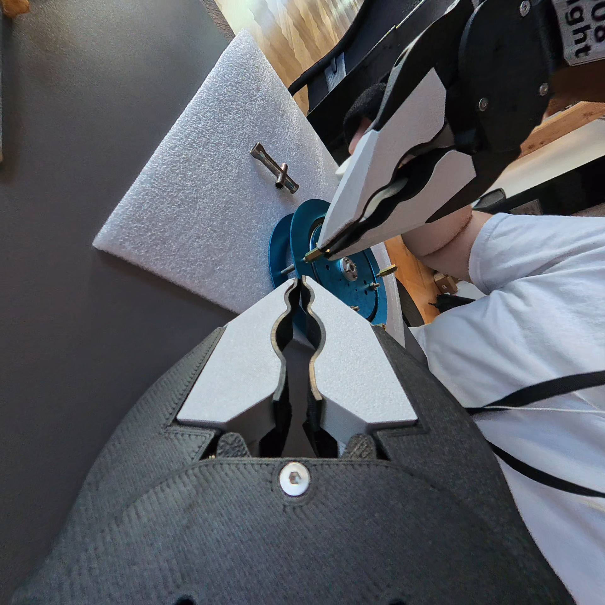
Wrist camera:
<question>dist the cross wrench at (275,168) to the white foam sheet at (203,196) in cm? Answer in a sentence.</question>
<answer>The real-world distance between the cross wrench at (275,168) and the white foam sheet at (203,196) is approximately 7.6 cm.</answer>
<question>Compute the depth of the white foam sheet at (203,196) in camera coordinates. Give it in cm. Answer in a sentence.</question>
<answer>In this image, the depth of the white foam sheet at (203,196) is roughly 15.2 cm.</answer>
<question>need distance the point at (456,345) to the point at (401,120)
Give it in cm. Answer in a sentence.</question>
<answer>The distance of the point at (456,345) from the point at (401,120) is about 31.5 cm.</answer>
